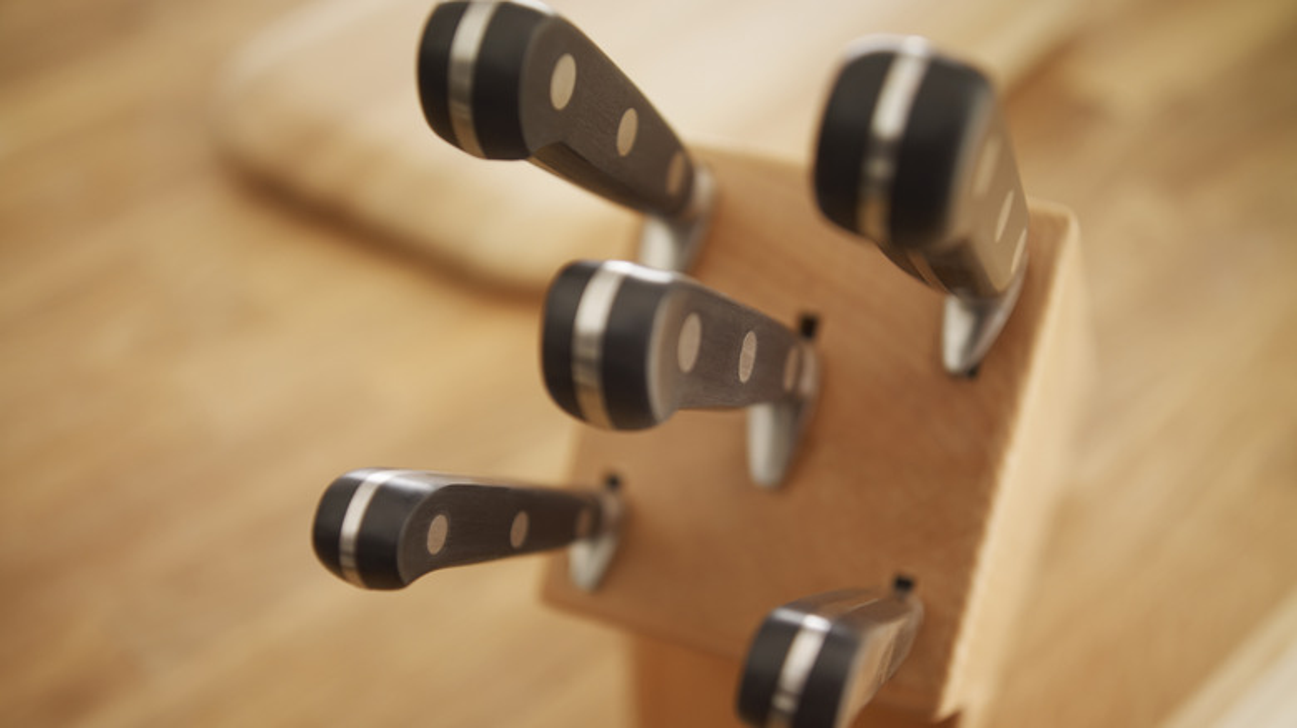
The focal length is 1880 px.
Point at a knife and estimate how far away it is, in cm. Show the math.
Pixel: (928, 183)
Opposite edges: (868, 40), (991, 343)
Apparent span = √((991 - 868)² + (343 - 40)²) = 327 px
Actual span ≈ 7.5 cm
Depth = focal length · actual span / apparent span = 1880 · 7.5 / 327 = 43.1 cm
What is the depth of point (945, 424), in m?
0.629
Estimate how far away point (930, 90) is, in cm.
42.6
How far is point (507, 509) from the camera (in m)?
0.588
